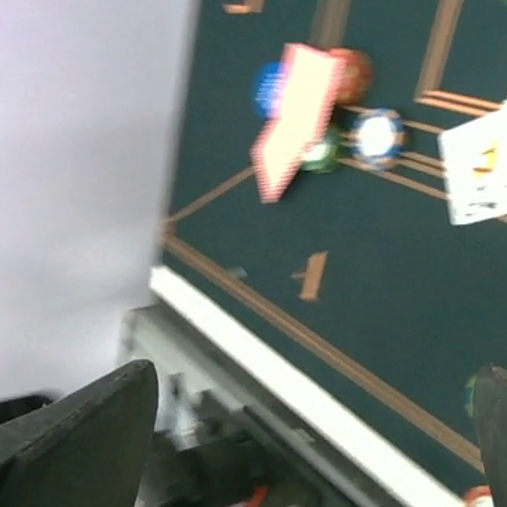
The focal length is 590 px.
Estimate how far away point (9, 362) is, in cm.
70.0
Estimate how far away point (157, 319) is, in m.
0.717
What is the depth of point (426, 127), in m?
0.405
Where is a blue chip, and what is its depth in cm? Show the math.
Position in the image: (268, 81)
Opposite edges: (261, 115), (273, 63)
Span in the image = sqrt((273 - 261)^2 + (115 - 63)^2) = 53 px
Actual span: about 4.6 cm
Distance = focal length * actual span / span in the image = 590 * 4.6 / 53 = 51.2 cm
